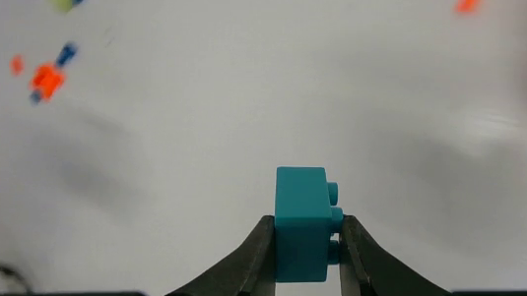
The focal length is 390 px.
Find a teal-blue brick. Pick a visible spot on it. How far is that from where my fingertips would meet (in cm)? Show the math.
Where the fingertips would meet: pixel (308, 222), depth ≈ 14.9 cm
Teal-blue brick: pixel (302, 235), depth ≈ 13.2 cm
Forward = object depth - fingertip depth = 13.2 - 14.9 = -1.7 cm
Right of the fingertips ≈ -0.2 cm
Down from the fingertips ≈ 0.2 cm
Distance = √(forward² + right² + down²) = √((-1.7)² + (-0.2)² + 0.2²) = 1.7 cm
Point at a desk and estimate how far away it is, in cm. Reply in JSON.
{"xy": [289, 83], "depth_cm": 39.8}
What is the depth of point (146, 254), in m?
0.53
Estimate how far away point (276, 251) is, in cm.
13.1
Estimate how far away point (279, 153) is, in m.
0.41
